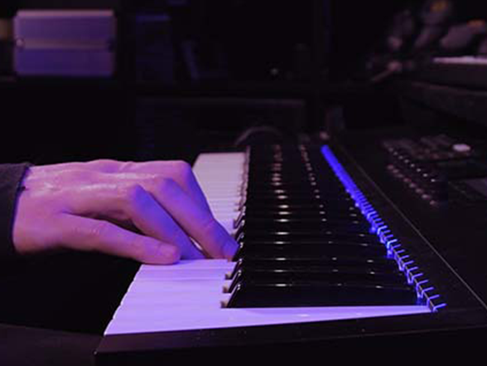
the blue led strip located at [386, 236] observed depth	71.8 centimeters
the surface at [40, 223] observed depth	72.2 centimeters
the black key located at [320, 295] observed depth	61.6 centimeters
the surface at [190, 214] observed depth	72.3 centimeters
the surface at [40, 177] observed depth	76.9 centimeters
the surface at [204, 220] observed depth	72.2 centimeters
